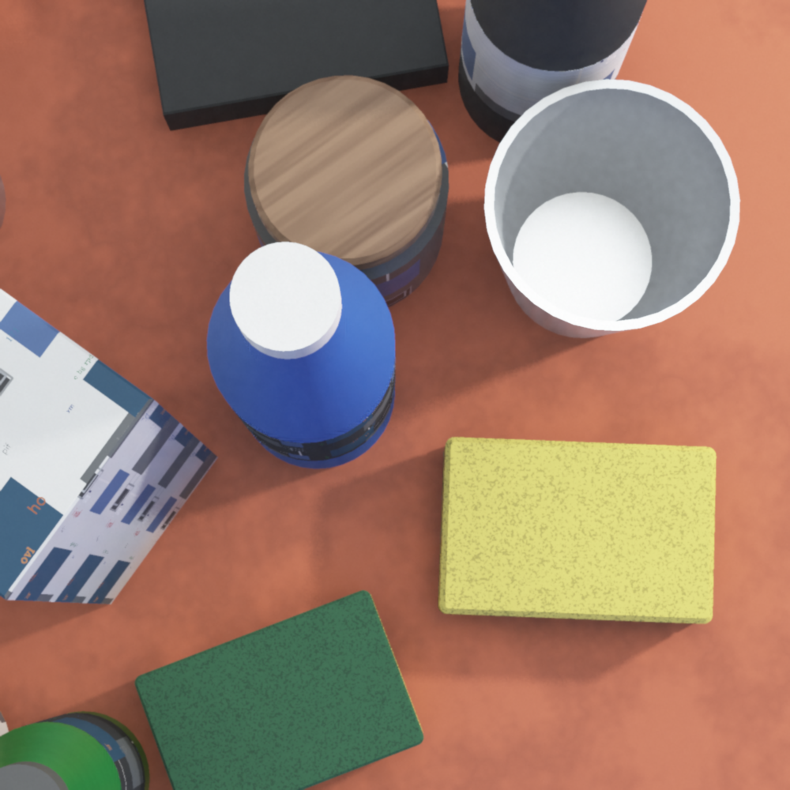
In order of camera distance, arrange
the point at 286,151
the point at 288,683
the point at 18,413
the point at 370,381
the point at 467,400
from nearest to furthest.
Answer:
the point at 18,413 < the point at 370,381 < the point at 286,151 < the point at 288,683 < the point at 467,400

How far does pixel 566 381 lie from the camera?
772 millimetres

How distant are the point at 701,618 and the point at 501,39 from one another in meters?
0.225

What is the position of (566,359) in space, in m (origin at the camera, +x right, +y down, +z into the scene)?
(0.066, -0.014, 0.773)

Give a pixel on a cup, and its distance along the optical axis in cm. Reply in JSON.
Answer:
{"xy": [610, 208], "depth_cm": 77.5}

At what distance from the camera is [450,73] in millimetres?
786

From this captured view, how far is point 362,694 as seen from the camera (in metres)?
0.724

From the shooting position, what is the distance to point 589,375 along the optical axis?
77.2 centimetres

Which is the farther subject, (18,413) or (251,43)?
(251,43)

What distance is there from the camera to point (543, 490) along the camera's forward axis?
0.735 m

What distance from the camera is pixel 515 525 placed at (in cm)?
73.3

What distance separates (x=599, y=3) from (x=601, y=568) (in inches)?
8.47

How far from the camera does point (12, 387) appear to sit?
0.562 meters

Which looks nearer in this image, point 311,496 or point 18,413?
point 18,413

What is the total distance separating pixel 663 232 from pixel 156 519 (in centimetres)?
21.8

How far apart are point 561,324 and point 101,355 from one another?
189mm

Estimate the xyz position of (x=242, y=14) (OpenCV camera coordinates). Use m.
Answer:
(-0.058, -0.145, 0.761)

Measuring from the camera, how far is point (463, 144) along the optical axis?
78.2 cm
